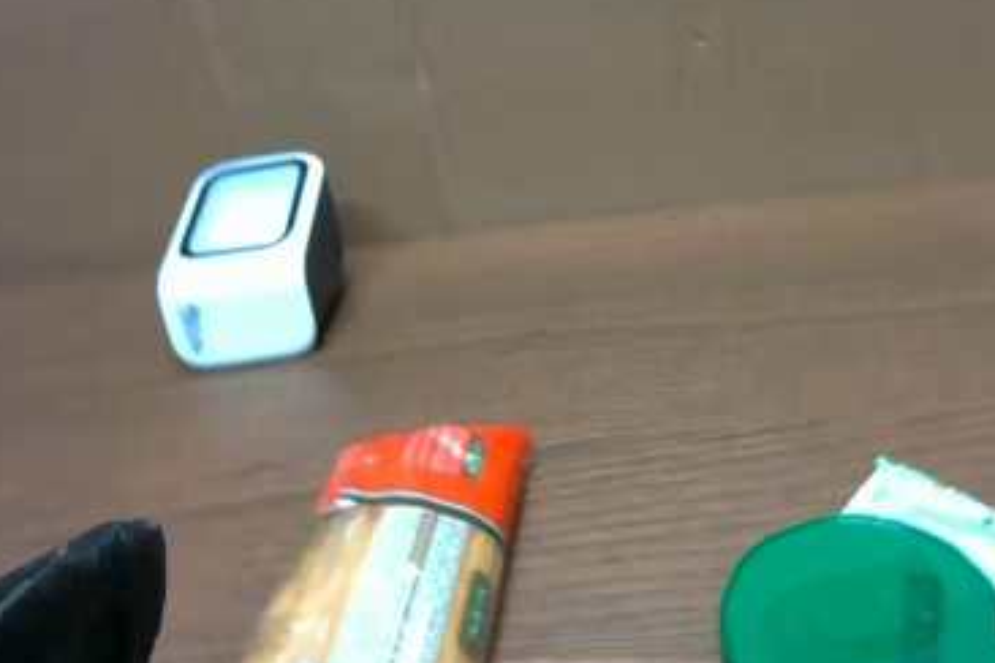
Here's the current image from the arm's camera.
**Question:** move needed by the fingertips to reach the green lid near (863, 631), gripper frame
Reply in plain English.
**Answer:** Expressed in the hand's own frame, the displacement to the green lid near (863, 631) is 6.2 centimetres to the right, 8.6 centimetres down and 7.0 centimetres forward.

